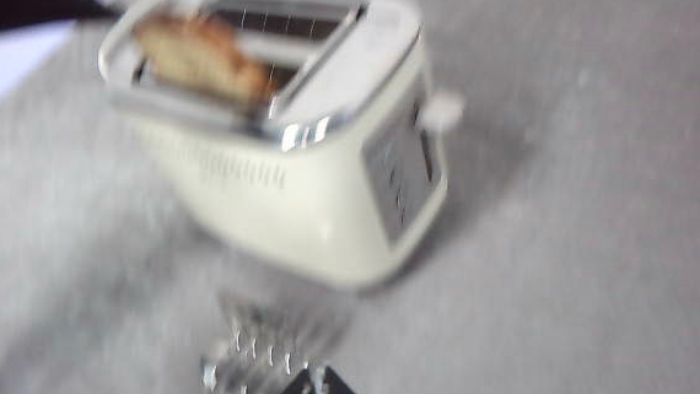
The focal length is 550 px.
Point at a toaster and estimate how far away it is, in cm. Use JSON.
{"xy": [321, 181], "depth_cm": 36.1}
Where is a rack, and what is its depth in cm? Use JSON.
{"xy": [270, 351], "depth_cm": 47.1}
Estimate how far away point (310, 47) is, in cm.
38.2
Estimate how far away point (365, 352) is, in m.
0.442
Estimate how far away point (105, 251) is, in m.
0.617
